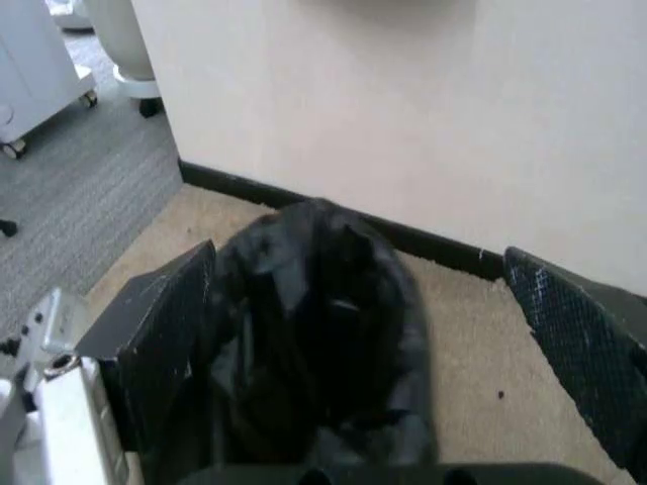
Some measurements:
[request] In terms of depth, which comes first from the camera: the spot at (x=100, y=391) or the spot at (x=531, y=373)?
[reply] the spot at (x=100, y=391)
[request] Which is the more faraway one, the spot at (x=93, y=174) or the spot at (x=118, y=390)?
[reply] the spot at (x=93, y=174)
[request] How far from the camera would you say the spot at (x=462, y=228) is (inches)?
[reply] approx. 25.1 in
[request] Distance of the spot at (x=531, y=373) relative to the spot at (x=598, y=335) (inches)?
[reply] approx. 22.5 in
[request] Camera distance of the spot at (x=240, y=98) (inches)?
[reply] approx. 28.3 in
